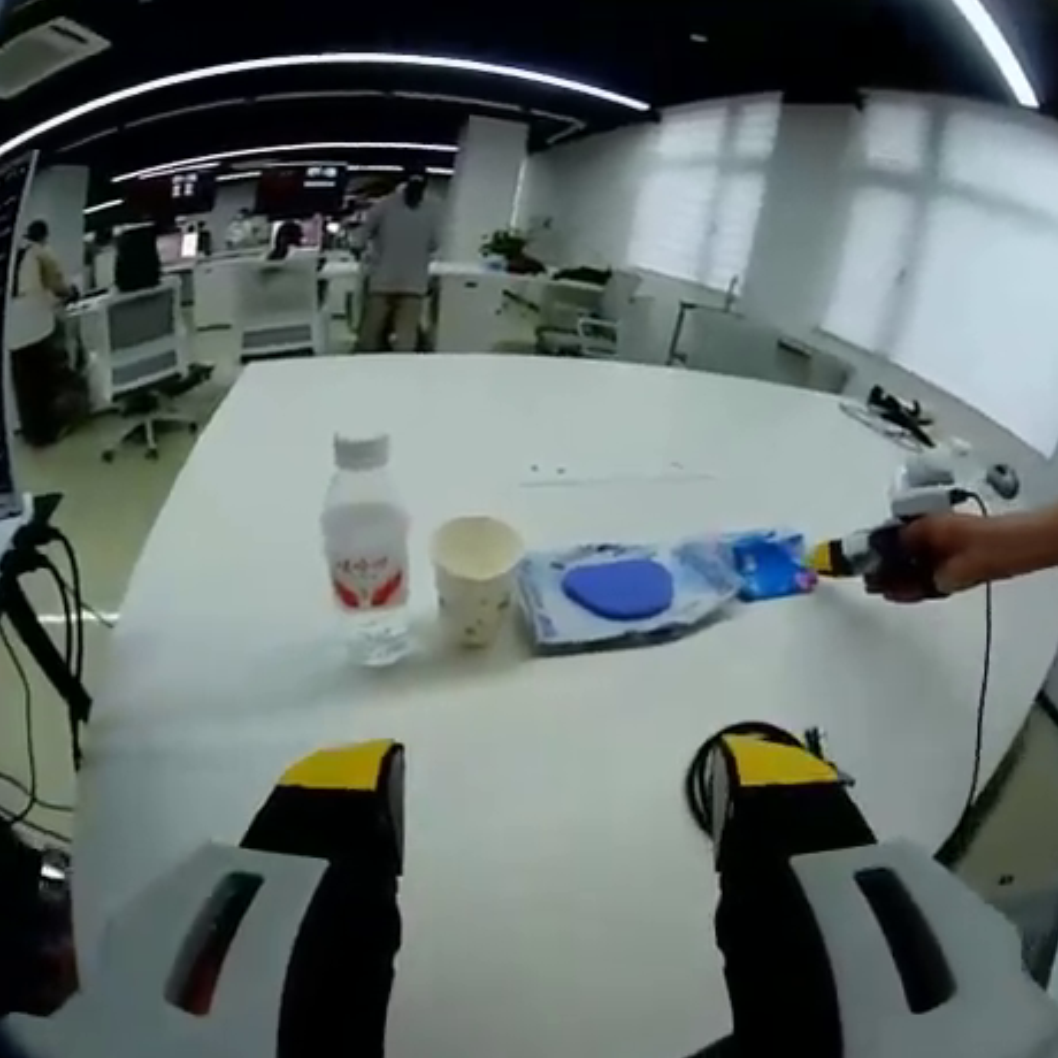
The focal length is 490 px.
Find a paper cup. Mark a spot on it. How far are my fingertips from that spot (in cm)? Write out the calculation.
Where the fingertips would meet: pixel (549, 722), depth ≈ 12.4 cm
Paper cup: pixel (474, 548), depth ≈ 35.5 cm
Forward = object depth - fingertip depth = 35.5 - 12.4 = 23.1 cm
Right of the fingertips ≈ -5.9 cm
Down from the fingertips ≈ -4.0 cm
Total distance = √(forward² + right² + down²) = √(23.1² + (-5.9)² + (-4.0)²) = 24.2 cm
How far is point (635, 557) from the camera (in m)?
0.50
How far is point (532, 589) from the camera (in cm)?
41.9
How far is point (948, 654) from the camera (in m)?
0.45
